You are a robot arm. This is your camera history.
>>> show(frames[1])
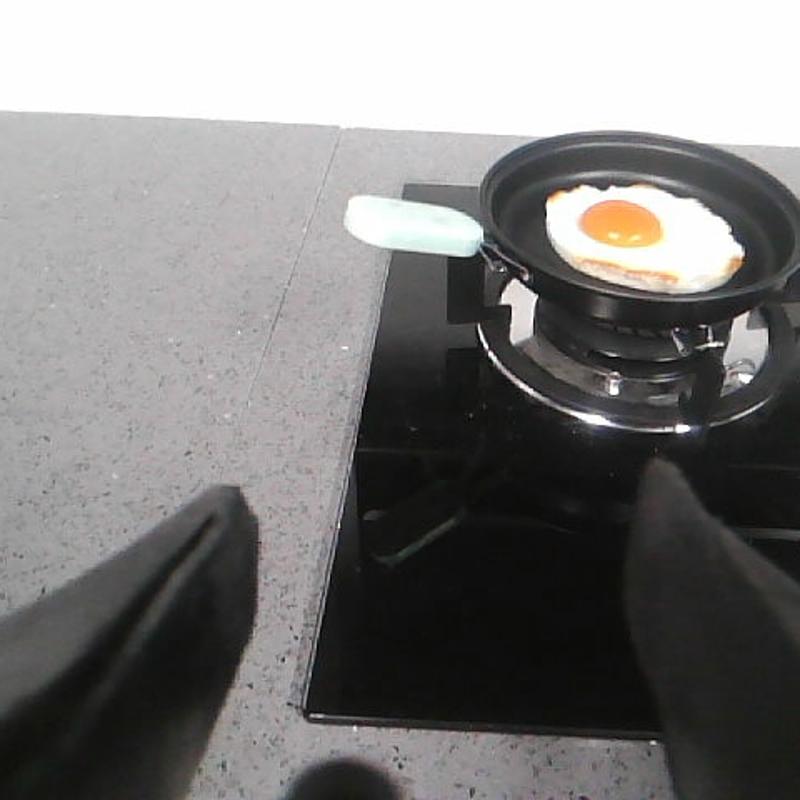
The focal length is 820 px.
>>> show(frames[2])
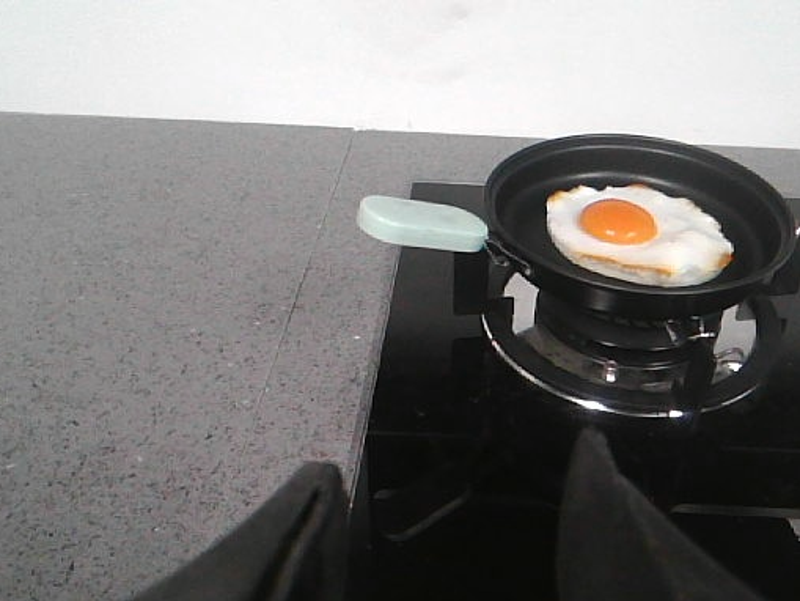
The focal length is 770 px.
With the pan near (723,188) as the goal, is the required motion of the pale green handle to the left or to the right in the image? Right.
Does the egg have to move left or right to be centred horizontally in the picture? Left.
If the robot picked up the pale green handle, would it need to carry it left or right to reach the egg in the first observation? Right.
